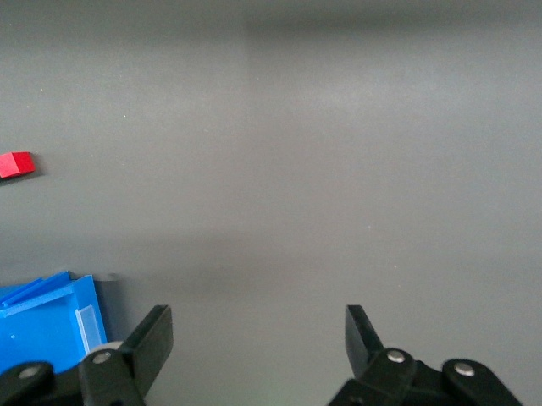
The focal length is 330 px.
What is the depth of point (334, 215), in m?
0.563
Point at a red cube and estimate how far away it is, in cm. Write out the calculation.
Position in the image: (15, 165)
Edges: (12, 152), (18, 175)
Apparent size = sqrt((18 - 12)**2 + (175 - 152)**2) = 24 px
True size ~ 3.9 cm
Depth = focal length * true size / apparent size = 330 * 3.9 / 24 = 53.6 cm
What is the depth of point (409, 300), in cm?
58.5
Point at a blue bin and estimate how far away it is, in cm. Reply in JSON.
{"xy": [42, 326], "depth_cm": 63.2}
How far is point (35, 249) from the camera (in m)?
0.609
